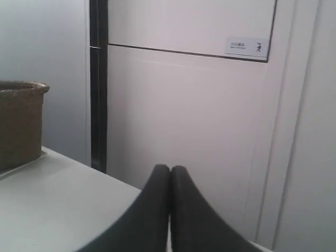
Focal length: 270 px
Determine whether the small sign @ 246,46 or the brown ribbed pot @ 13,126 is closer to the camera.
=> The brown ribbed pot.
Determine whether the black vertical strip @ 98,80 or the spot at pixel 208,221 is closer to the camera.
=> The spot at pixel 208,221.
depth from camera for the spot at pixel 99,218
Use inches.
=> Approximately 25.6 in.
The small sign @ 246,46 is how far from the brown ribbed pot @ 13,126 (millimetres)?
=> Approximately 797 mm.
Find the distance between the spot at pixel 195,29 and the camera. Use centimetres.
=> Approximately 105.4 cm.
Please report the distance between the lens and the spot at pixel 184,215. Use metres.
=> Approximately 0.079 m.
